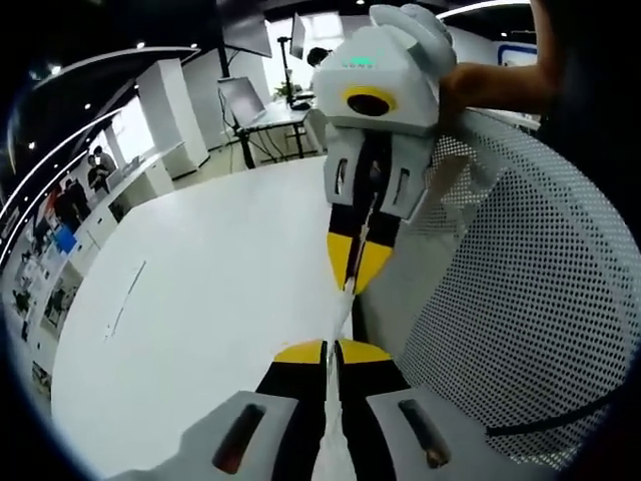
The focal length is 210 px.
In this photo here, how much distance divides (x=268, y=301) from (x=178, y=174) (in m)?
4.59

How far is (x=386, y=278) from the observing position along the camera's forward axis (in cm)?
32.4

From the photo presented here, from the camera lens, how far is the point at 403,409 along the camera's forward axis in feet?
0.16

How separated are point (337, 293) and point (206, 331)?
23.3cm

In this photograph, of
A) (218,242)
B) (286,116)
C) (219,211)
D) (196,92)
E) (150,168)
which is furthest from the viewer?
(196,92)

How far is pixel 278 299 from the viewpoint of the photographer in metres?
0.33

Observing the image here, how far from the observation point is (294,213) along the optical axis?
492mm

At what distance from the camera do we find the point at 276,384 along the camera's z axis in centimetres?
6.4

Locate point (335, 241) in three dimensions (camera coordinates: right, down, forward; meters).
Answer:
(0.006, 0.000, 0.159)

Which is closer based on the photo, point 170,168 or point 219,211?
point 219,211

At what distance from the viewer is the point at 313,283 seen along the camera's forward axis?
34.4 cm

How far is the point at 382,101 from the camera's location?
0.08 m

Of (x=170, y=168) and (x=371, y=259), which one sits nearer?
(x=371, y=259)

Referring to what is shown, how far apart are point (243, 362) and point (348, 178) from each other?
0.918 ft

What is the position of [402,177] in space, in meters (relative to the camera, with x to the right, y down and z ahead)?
(0.050, -0.042, 0.131)

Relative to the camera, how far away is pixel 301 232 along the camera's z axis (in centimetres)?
43.9

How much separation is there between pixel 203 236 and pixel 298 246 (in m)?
0.28

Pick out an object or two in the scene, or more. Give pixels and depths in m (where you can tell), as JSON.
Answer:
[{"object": "white table", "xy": [201, 291], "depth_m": 0.360}, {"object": "bag", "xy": [345, 305]}]
